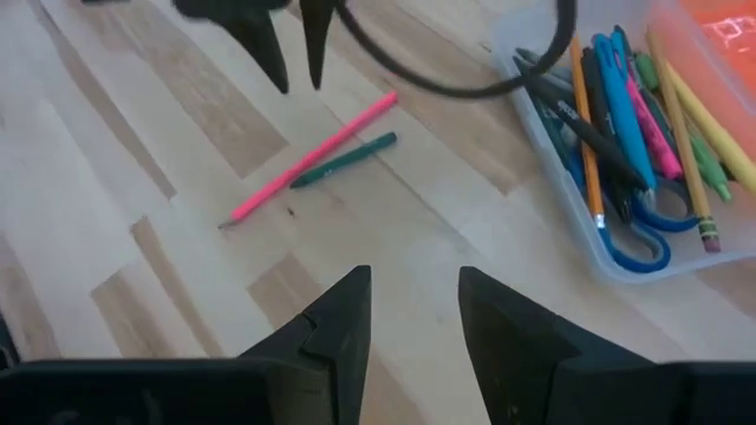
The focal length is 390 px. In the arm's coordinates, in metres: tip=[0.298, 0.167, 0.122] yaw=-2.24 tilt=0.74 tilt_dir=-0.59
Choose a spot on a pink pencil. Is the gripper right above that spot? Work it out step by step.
Pink pencil: at (386, 102)
Spot straight below the gripper: (412, 327)
Error right in the image ≈ -0.015 m
Error up in the image ≈ 0.175 m
Image right, in the arm's axes = (cos(yaw), sin(yaw)) = (cos(-2.24), sin(-2.24)) = (-0.620, -0.784)
Image up, in the arm's axes = (-sin(yaw), cos(yaw)) = (0.784, -0.620)
Move = error right * image right + error up * image up = -0.015 * (-0.620, -0.784) + 0.175 * (0.784, -0.620) = (0.146, -0.097) m
Target = tip + move = (0.298, 0.167) + (0.146, -0.097) = (0.444, 0.070) m
Length of the move = sqrt(0.146^2 + (-0.097)^2) = 0.175 m
Lined up (within 0.02 m)? 0.175 >= 0.02, so no
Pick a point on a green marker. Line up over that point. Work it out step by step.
Green marker: at (363, 152)
Spot straight below the gripper: (412, 327)
Error right in the image ≈ -0.033 m
Error up in the image ≈ 0.128 m
Image right, in the arm's axes = (cos(yaw), sin(yaw)) = (cos(-2.24), sin(-2.24)) = (-0.620, -0.784)
Image up, in the arm's axes = (-sin(yaw), cos(yaw)) = (0.784, -0.620)
Move = error right * image right + error up * image up = -0.033 * (-0.620, -0.784) + 0.128 * (0.784, -0.620) = (0.121, -0.053) m
Target = tip + move = (0.298, 0.167) + (0.121, -0.053) = (0.419, 0.114) m
Length of the move = sqrt(0.121^2 + (-0.053)^2) = 0.132 m
Lined up before moving (within 0.02 m)? 0.132 >= 0.02, so no
